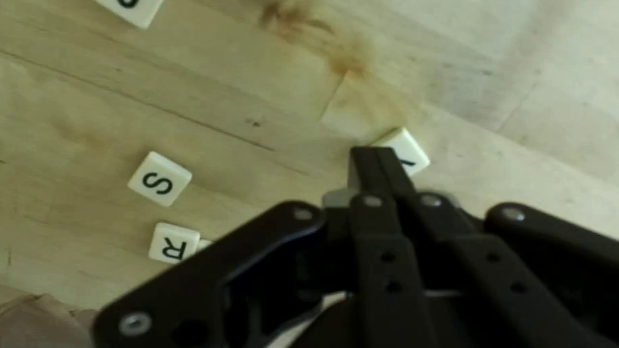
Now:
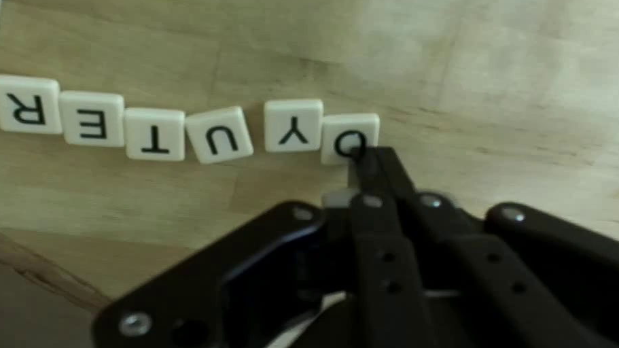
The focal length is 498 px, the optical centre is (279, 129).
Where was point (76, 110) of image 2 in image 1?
hidden
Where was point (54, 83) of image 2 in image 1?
[197, 234]
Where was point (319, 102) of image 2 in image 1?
hidden
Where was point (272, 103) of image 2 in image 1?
hidden
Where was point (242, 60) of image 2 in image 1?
hidden
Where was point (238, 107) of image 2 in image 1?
hidden
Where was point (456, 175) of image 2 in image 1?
hidden
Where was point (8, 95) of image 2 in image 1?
[164, 238]
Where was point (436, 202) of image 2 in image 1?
on the gripper
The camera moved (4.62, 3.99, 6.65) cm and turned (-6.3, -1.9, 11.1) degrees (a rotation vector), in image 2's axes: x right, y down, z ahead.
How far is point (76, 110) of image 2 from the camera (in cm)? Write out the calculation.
Same point in image 1: hidden, so can't triangulate
Estimated depth ≈ 15.2 cm
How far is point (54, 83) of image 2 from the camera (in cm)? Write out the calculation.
Same point in image 1: (197, 234)
Lens distortion: small
With the camera's turn undone = (197, 234) rotated by (6.3, 1.9, -11.1) degrees = (231, 190)
Shift in x = 231 - 54 = 177 px
Pixels from centre = 231 - 279 = -48 px
Depth = (focal length · move right - pixels from centre · move ahead) / shift = (498 · 4.62 - (-48) · 6.65) / 177 = (2300.76 - (-319.2)) / 177 = 2619.96 / 177 = 14.8 cm
